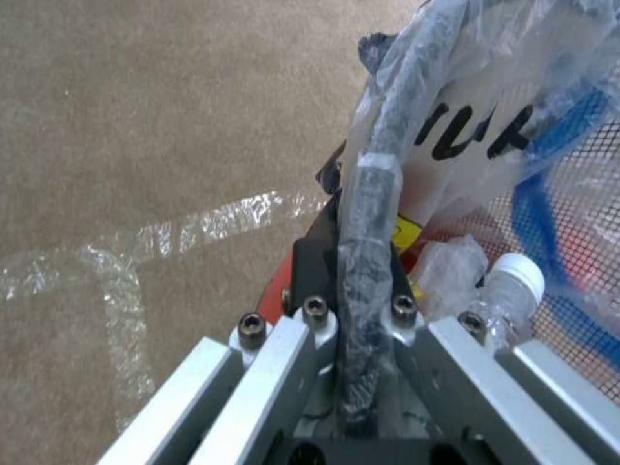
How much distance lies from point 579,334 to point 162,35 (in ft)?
2.240

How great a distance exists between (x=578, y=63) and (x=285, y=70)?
1.932 ft

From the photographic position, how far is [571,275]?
0.192 meters

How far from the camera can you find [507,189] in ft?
0.614

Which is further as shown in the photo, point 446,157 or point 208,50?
point 208,50

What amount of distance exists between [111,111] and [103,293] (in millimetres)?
233

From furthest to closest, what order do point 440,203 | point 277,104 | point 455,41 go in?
point 277,104, point 440,203, point 455,41

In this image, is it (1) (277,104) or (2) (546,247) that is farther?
(1) (277,104)

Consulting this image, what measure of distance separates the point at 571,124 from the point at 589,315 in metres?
0.093

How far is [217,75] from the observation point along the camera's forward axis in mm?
599

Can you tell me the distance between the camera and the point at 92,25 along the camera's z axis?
0.554 meters

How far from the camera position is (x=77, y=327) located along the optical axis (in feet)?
1.229

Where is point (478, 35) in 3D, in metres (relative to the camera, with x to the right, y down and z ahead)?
(0.057, -0.049, 0.107)

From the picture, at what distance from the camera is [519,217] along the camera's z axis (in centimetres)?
20.7

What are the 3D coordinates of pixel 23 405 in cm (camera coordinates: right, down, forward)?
(-30.4, 14.0, 33.3)

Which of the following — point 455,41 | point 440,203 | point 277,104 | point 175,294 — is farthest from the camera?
point 277,104

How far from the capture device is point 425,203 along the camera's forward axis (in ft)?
0.578

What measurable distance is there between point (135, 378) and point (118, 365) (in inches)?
0.95

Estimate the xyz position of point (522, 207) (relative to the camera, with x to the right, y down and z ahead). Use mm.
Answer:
(138, -11, 205)

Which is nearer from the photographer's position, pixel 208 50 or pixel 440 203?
pixel 440 203

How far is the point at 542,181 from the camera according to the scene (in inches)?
7.46

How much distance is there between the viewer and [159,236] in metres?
0.445

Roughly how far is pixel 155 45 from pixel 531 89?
2.044ft
